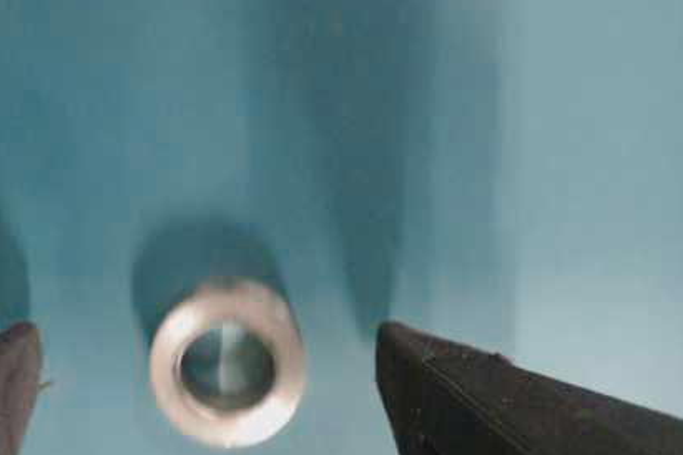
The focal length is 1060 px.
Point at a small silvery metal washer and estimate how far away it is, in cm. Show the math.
Pixel: (220, 419)
Opposite edges: (227, 279), (227, 447)
Apparent size = 447 - 279 = 168 px
Real size ≈ 2.3 cm
Depth = focal length * real size / apparent size = 1060 * 2.3 / 168 = 14.5 cm
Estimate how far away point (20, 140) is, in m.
0.142
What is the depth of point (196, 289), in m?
0.142
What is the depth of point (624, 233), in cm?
14.5
